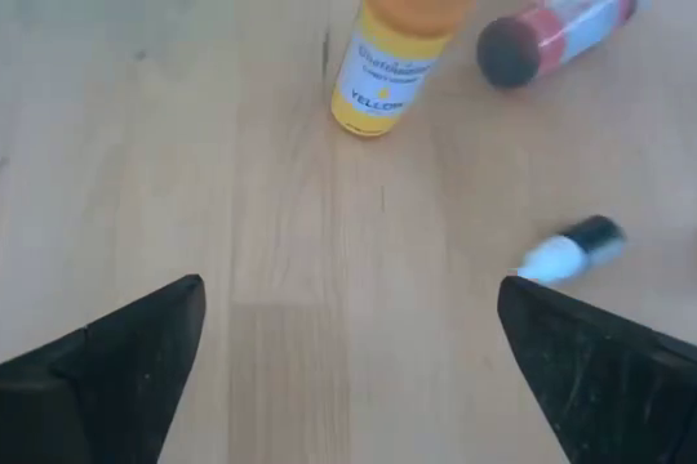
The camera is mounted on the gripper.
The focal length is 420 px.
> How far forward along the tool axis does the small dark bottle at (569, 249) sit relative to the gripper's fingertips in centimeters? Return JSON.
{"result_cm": 7.0}
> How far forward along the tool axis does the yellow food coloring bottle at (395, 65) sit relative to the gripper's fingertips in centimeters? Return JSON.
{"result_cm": 6.4}
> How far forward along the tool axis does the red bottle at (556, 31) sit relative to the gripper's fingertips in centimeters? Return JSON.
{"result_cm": 11.7}
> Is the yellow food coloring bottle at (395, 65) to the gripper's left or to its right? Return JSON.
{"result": "right"}
